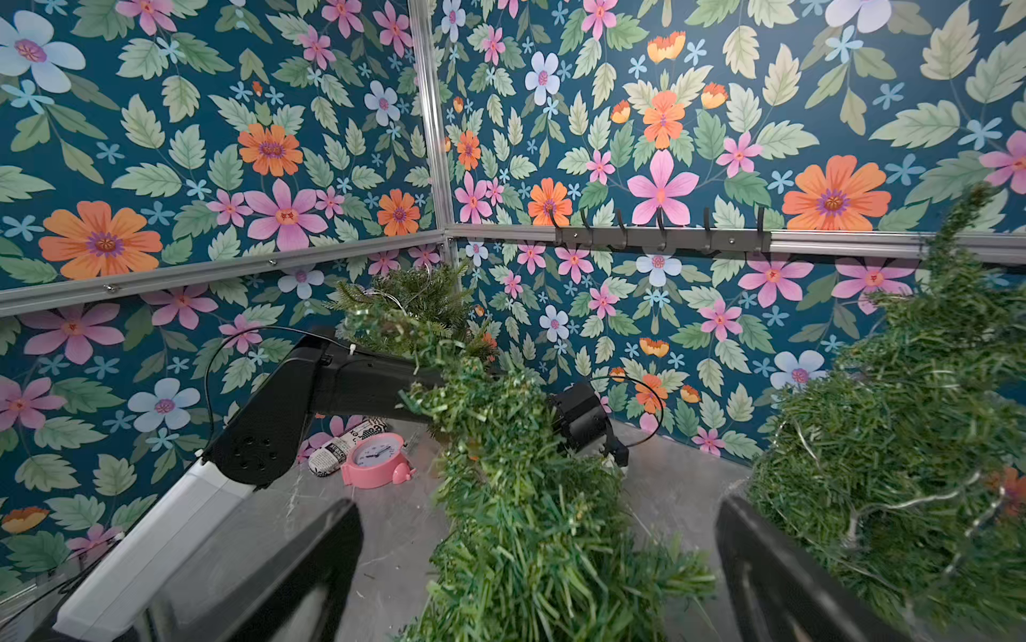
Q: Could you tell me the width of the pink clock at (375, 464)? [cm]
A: 11.7 centimeters
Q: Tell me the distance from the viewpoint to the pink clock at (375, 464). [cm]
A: 68.2 centimeters
